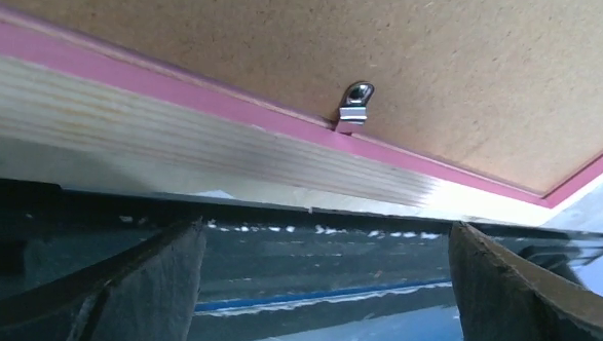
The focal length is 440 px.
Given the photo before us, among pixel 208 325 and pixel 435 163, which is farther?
pixel 208 325

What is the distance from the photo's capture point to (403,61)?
104 millimetres

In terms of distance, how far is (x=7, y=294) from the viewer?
0.135 metres

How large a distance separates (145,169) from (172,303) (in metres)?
0.036

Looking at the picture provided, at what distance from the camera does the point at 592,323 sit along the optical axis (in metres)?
0.064

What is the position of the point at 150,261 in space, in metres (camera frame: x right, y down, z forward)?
(-0.035, 0.021, 0.110)

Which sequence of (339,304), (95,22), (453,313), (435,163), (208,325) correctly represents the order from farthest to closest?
(453,313) → (339,304) → (208,325) → (435,163) → (95,22)

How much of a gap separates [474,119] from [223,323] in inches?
6.50

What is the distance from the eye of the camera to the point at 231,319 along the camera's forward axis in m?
0.236

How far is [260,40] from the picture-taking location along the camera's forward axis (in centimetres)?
8.5

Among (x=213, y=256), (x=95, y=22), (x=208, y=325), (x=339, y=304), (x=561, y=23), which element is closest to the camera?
(x=95, y=22)

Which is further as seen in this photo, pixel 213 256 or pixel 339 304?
pixel 339 304

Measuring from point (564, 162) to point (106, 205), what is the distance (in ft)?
0.671

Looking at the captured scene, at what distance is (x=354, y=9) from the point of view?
0.284ft

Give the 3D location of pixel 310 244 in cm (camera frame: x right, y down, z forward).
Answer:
(0.5, 3.4, 20.6)

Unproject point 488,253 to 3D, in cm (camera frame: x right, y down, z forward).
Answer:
(4.6, 2.1, 10.6)

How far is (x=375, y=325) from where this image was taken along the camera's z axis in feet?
1.254

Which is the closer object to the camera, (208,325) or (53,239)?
(53,239)

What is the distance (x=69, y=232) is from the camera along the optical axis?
13.2 centimetres

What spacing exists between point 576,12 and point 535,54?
15 mm

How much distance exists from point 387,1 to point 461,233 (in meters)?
0.074

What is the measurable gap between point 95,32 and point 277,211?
0.349 ft

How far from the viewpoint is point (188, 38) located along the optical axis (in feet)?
0.261
